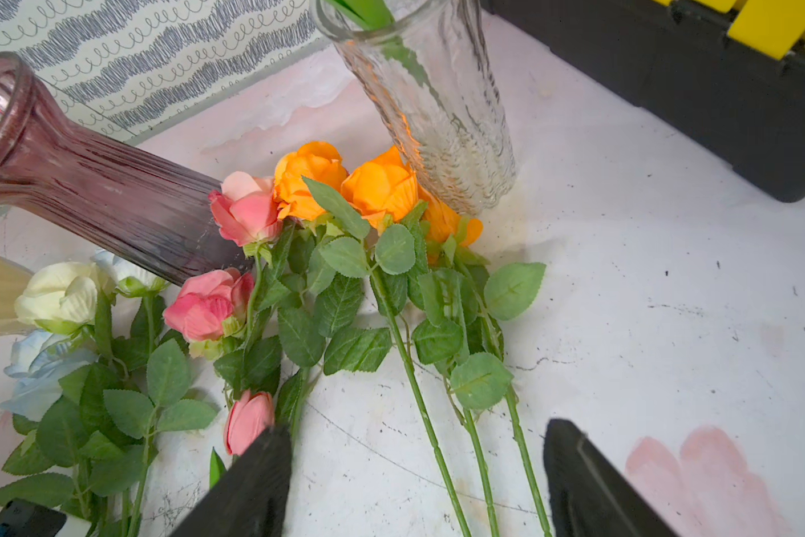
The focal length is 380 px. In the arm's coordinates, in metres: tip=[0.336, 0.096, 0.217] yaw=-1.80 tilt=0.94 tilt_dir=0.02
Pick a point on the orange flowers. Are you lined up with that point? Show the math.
Orange flowers: pixel (380, 187)
Spot straight below the gripper: (511, 426)
Gap right in the image ≈ -0.070 m
Gap up in the image ≈ 0.148 m
Image right, in the arm's axes = (cos(yaw), sin(yaw)) = (cos(-1.80), sin(-1.80)) = (-0.227, -0.974)
Image up, in the arm's axes = (-sin(yaw), cos(yaw)) = (0.974, -0.227)
Move = gap right · image right + gap up · image up = -0.070 · (-0.227, -0.974) + 0.148 · (0.974, -0.227) = (0.160, 0.035) m
Target = tip + move = (0.336, 0.096) + (0.160, 0.035) = (0.496, 0.131) m
Length of the move = √(0.160² + 0.035²) = 0.164 m
Lined up (within 0.02 m)? 0.164 ≥ 0.02, so no
